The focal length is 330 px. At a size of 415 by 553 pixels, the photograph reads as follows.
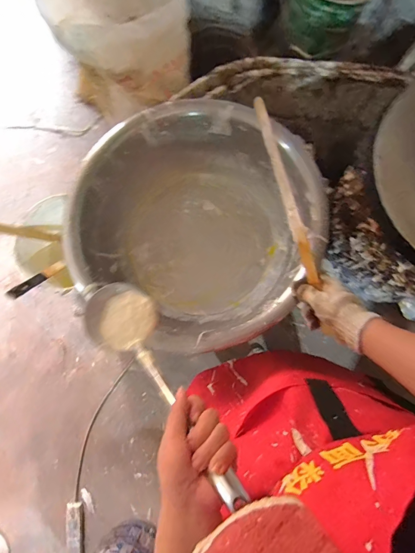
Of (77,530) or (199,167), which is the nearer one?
(199,167)

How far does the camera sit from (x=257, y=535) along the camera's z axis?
185 mm

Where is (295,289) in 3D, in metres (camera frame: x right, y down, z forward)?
(0.154, 0.023, 0.584)

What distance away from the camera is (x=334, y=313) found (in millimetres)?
502

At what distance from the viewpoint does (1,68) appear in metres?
1.768

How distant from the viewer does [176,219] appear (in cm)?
82.9

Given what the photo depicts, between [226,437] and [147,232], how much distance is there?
579mm

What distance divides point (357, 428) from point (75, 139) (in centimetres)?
170.4

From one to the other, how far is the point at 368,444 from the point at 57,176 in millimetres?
1701

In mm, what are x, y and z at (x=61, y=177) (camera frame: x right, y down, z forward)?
(-707, -481, 1615)

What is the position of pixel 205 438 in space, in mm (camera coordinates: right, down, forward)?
(-2, 158, 323)

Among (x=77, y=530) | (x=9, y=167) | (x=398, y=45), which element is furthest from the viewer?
(x=9, y=167)

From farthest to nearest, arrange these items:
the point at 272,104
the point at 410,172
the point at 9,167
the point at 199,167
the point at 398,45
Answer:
the point at 9,167, the point at 398,45, the point at 272,104, the point at 199,167, the point at 410,172

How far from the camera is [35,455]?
1394mm

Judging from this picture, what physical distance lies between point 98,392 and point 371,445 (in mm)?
1303

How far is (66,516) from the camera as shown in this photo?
4.195ft

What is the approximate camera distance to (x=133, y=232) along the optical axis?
798 mm

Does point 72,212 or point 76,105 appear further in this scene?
point 76,105

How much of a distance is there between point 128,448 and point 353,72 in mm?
1492

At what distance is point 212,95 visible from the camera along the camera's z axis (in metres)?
0.788

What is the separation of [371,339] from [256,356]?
1.262 feet

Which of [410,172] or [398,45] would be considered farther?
[398,45]

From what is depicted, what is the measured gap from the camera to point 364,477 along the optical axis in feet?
0.822
